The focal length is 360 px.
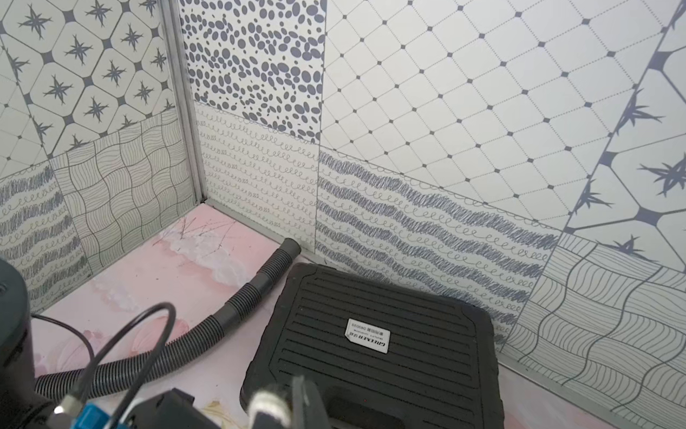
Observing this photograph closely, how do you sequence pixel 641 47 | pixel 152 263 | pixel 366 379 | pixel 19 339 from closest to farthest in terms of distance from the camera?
pixel 19 339
pixel 641 47
pixel 366 379
pixel 152 263

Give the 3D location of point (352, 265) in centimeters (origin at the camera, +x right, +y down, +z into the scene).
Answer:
(1.4, 10.5, 83.5)

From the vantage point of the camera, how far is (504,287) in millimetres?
672

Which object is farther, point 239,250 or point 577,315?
point 239,250

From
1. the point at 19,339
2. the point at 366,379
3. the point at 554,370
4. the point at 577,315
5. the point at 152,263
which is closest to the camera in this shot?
the point at 19,339

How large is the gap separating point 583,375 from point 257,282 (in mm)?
576

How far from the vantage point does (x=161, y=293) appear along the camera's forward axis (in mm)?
729

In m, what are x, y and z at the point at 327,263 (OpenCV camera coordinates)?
(-0.045, 0.108, 0.881)

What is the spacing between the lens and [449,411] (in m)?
0.55

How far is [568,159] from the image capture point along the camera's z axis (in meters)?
0.53

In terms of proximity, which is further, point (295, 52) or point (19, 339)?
point (295, 52)

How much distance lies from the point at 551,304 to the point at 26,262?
0.96 metres

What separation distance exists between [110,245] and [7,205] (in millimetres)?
249

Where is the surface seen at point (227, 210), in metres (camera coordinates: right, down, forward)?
(-0.326, -0.011, 0.977)

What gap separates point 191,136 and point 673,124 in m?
0.89

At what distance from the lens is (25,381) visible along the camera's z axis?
0.14 m

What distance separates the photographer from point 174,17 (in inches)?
29.32

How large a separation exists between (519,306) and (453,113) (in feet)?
1.08

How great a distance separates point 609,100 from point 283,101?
497 mm

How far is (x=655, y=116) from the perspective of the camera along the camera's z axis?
1.533ft

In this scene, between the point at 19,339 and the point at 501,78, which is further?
the point at 501,78

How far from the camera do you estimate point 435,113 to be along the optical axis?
0.58 meters

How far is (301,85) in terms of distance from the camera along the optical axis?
2.214 feet
